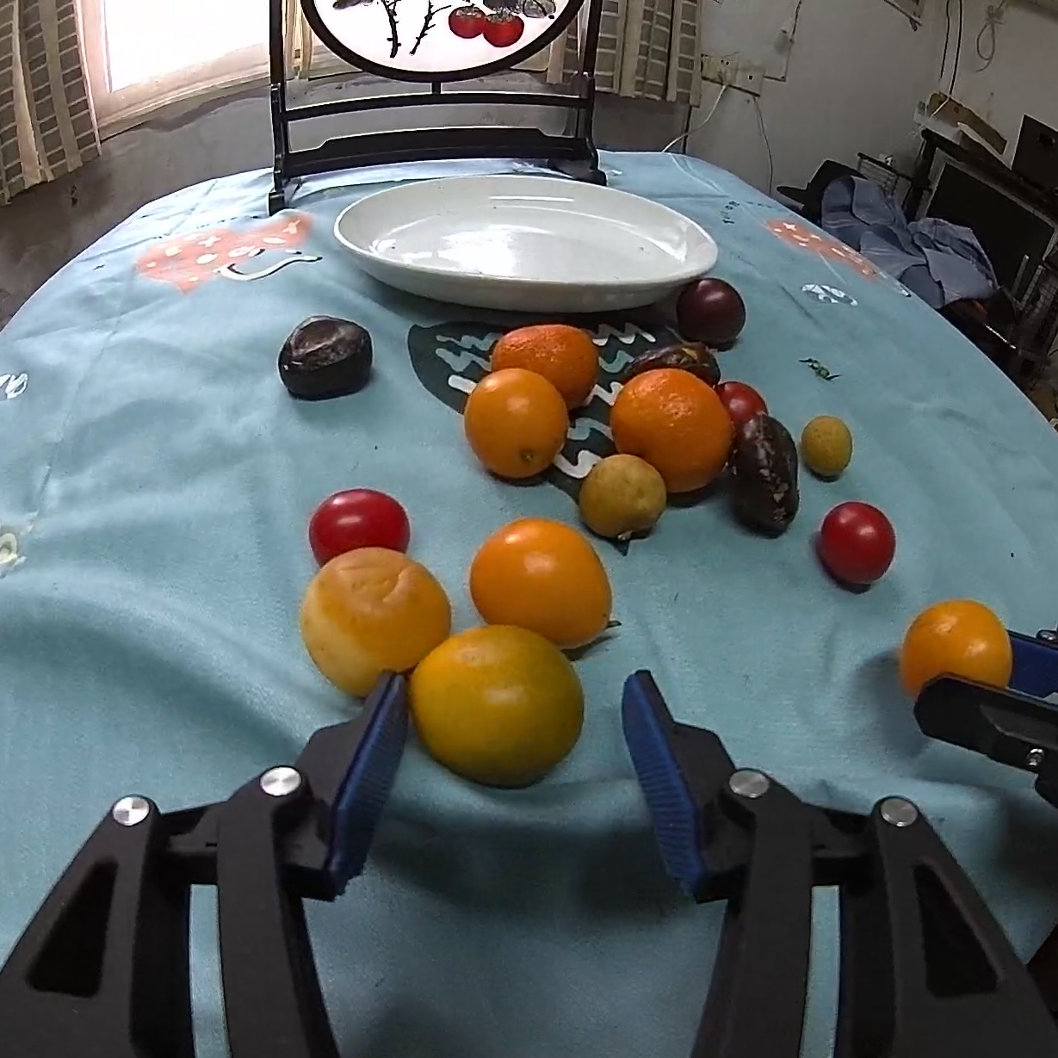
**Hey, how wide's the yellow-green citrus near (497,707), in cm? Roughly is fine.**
About 4 cm, judging by the image.

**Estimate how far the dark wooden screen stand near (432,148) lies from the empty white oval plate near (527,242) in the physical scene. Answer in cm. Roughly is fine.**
Somewhere around 28 cm.

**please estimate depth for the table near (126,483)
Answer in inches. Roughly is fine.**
Roughly 7 in.

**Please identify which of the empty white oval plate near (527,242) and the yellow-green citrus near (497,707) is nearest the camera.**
The yellow-green citrus is nearer.

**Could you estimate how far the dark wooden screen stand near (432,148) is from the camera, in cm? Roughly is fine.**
47 cm or so.

